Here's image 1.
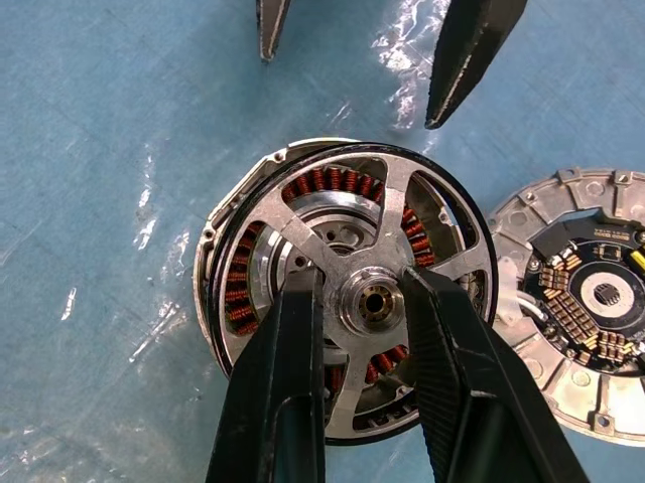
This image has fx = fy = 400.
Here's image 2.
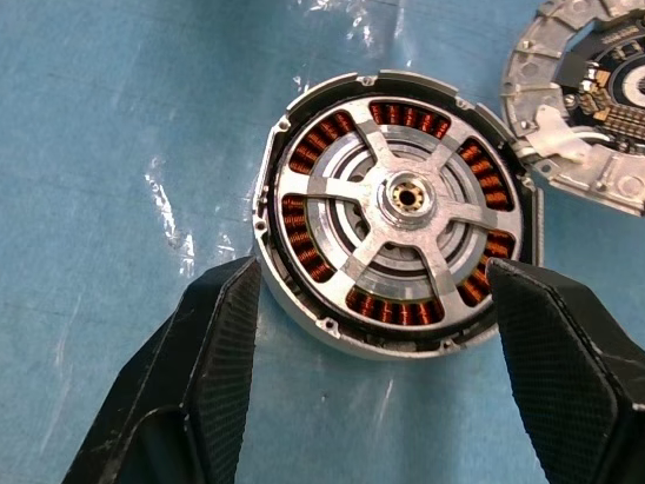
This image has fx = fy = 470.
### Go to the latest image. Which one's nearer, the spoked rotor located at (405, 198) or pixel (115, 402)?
pixel (115, 402)

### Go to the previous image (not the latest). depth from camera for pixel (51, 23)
around 152 mm

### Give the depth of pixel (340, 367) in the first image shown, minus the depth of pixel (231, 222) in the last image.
-68 mm

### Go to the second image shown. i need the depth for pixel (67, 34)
around 185 mm

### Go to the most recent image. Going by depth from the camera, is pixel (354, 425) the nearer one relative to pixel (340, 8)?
yes

